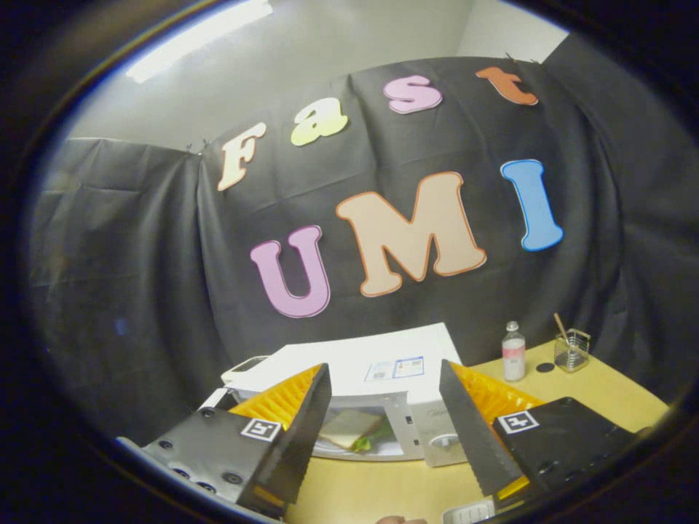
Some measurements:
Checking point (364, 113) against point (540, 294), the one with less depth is point (540, 294).
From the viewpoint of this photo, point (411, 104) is 0.615 m away.
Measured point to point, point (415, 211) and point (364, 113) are 0.463 m apart.
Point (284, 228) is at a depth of 0.783 m.
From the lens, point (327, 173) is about 0.725 m away.
